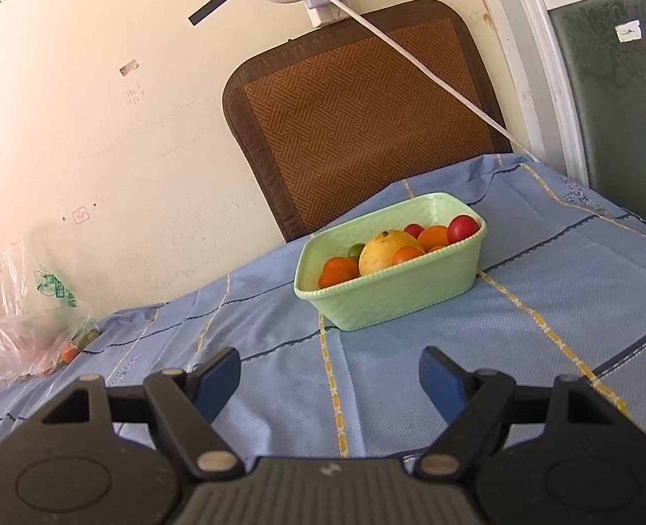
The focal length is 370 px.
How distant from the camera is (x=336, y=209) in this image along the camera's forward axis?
55.1cm

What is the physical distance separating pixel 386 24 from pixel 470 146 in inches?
8.68

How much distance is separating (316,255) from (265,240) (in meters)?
0.181

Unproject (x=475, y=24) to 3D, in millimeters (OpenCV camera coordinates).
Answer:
(235, -370, 464)

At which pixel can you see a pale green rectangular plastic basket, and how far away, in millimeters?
(390, 289), 293 millimeters

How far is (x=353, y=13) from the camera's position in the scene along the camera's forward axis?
0.369 metres

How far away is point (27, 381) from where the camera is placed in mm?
515

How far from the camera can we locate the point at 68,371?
49.6cm

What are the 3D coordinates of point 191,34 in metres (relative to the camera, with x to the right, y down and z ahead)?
(-0.194, -0.335, 0.456)

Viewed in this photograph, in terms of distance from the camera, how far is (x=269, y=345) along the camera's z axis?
358 millimetres

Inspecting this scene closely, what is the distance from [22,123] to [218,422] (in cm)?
61.8

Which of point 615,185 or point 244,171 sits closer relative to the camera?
point 615,185

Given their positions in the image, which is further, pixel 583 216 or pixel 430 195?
pixel 430 195

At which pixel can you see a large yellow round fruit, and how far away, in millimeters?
(385,252), 320 millimeters

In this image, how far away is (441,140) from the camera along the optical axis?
20.40 inches

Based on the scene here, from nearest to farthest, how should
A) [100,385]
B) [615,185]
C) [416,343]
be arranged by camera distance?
[100,385]
[416,343]
[615,185]

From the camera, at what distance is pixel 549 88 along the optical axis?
0.442 metres

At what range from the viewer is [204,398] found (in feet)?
0.306

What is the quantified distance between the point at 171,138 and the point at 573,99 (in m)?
0.578
